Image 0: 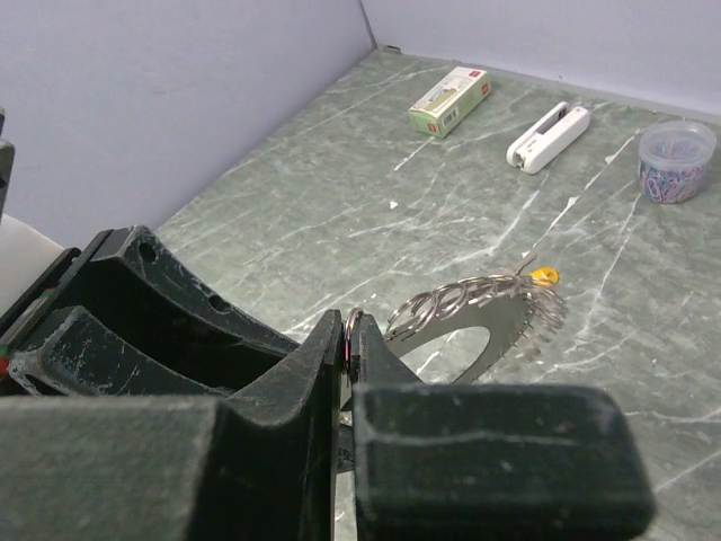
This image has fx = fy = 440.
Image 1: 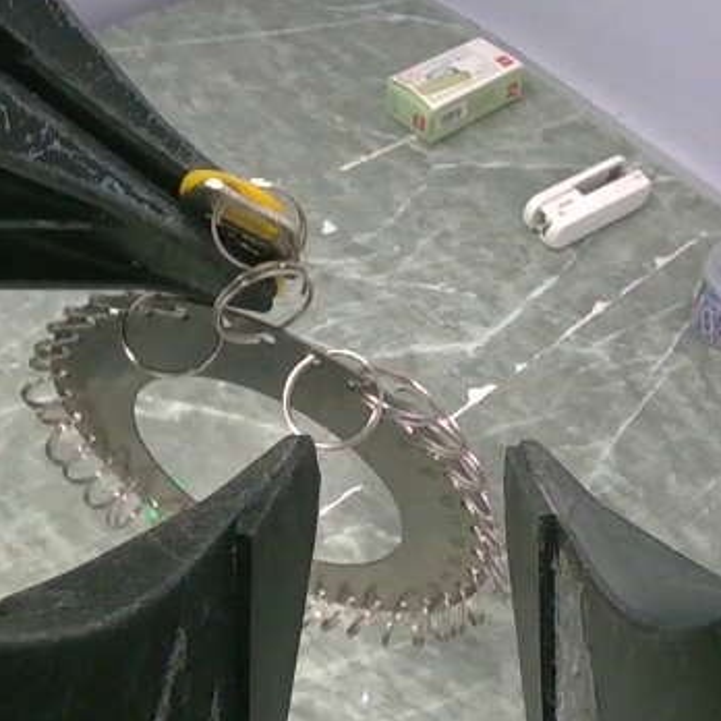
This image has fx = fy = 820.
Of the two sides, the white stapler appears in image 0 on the right.
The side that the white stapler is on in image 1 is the right.
